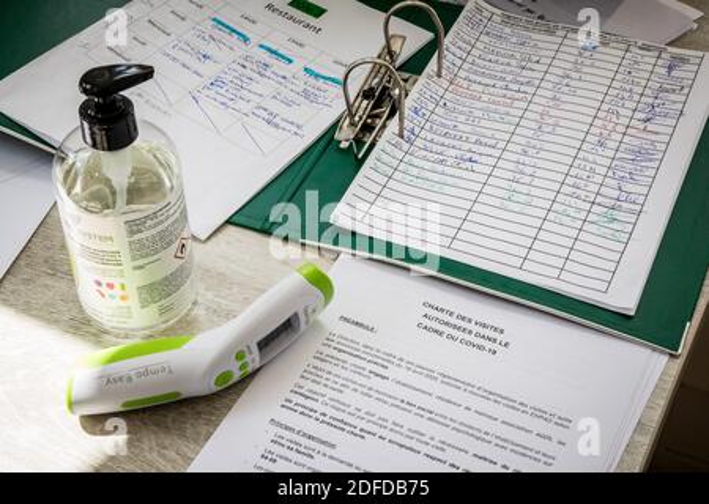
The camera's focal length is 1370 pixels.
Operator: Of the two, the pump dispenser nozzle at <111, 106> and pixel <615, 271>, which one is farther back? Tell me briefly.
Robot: Pixel <615, 271> is deeper.
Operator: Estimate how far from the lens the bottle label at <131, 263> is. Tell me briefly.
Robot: Somewhere near 73.0 centimetres.
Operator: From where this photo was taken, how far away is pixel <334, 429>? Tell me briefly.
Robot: Roughly 73.5 centimetres from the viewpoint.
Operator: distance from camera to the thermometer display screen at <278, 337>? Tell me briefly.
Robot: It's roughly 75.6 centimetres from the lens.
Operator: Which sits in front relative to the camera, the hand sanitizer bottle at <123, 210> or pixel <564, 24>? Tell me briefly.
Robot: Going with the hand sanitizer bottle at <123, 210>.
